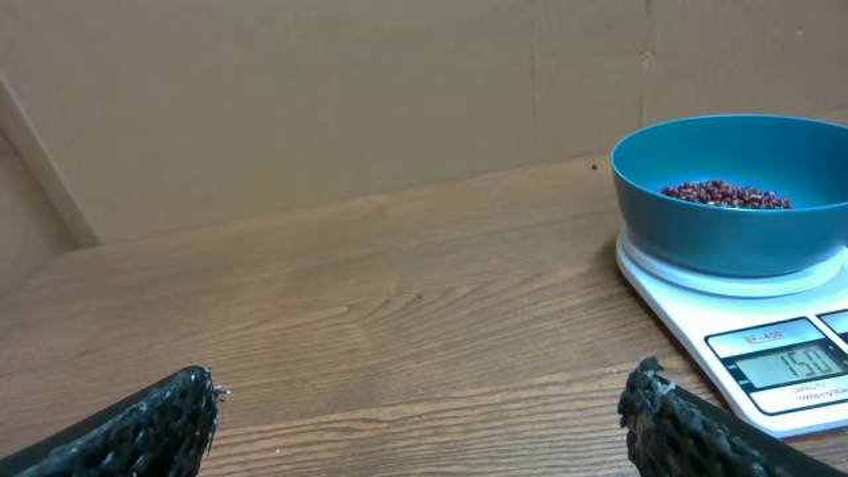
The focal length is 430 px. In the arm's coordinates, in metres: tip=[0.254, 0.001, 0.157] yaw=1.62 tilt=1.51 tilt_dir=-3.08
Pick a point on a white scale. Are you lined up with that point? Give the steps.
White scale: pixel (761, 326)
Where the gripper would land, going straight down: below the picture
Gap right in the picture ≈ 0.193 m
Gap up in the picture ≈ 0.144 m
Picture right, in the arm's axes = (cos(yaw), sin(yaw)) = (cos(1.62), sin(1.62)) = (-0.049, 0.999)
Picture up, in the arm's axes = (-sin(yaw), cos(yaw)) = (-0.999, -0.049)
Move = gap right × picture right + gap up × picture up = 0.193 × (-0.049, 0.999) + 0.144 × (-0.999, -0.049) = (-0.153, 0.186) m
Goal = tip + move = (0.254, 0.001) + (-0.153, 0.186) = (0.101, 0.187) m
Length of the move = √((-0.153)² + 0.186²) = 0.241 m
Lined up (within 0.02 m)? 0.241 ≥ 0.02, so no
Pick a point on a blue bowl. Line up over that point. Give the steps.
Blue bowl: pixel (773, 153)
Where the gripper would land, going straight down: below the picture
Gap right in the picture ≈ 0.273 m
Gap up in the picture ≈ 0.274 m
Picture right, in the arm's axes = (cos(yaw), sin(yaw)) = (cos(1.62), sin(1.62)) = (-0.049, 0.999)
Picture up, in the arm's axes = (-sin(yaw), cos(yaw)) = (-0.999, -0.049)
Move = gap right × picture right + gap up × picture up = 0.273 × (-0.049, 0.999) + 0.274 × (-0.999, -0.049) = (-0.287, 0.259) m
Goal = tip + move = (0.254, 0.001) + (-0.287, 0.259) = (-0.033, 0.260) m
Length of the move = √((-0.287)² + 0.259²) = 0.387 m
Lined up to begin with (within 0.02 m)? 0.387 ≥ 0.02, so no
